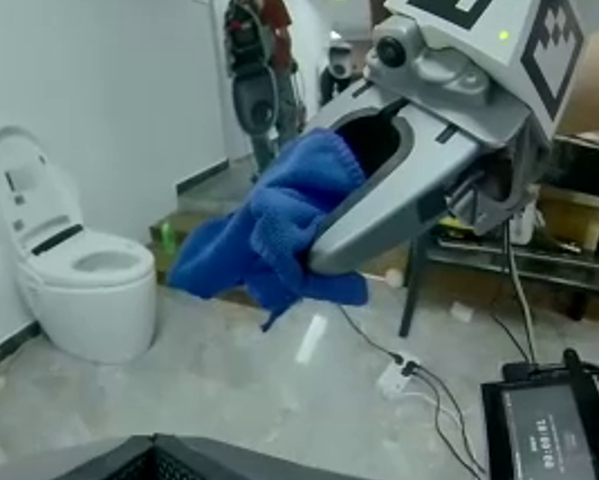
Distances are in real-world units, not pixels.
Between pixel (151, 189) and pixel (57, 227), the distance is 0.93 metres.
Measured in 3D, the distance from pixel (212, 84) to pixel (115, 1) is 1.21 metres.
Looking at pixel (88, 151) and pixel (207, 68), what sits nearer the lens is pixel (88, 151).
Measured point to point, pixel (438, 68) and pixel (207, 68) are 2.97 metres apart.
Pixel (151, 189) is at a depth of 2.12 metres.
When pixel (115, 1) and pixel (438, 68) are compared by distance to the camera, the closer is pixel (438, 68).
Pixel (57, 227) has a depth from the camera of 1.24 metres.
